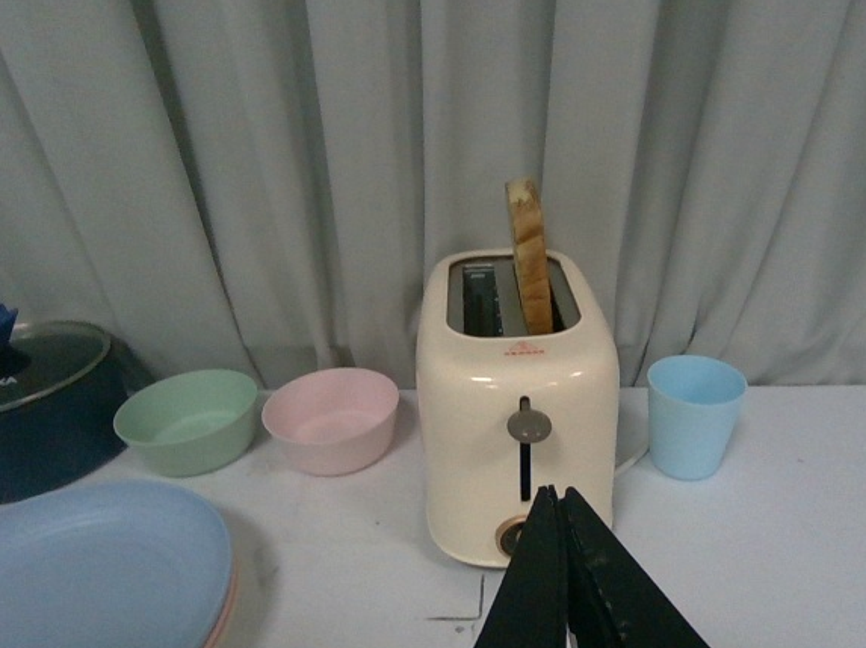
far object the toaster near (519, 408) vs the blue plate near (115, 568) = the blue plate
length estimate for the light blue cup near (686, 443) = 10.2 centimetres
depth reading for the light blue cup near (686, 443) = 46.8 centimetres
the light blue cup near (686, 443) aperture needed = 6.5 centimetres
3D distance between the light blue cup near (686, 443) and the toaster near (519, 408) = 19.2 centimetres
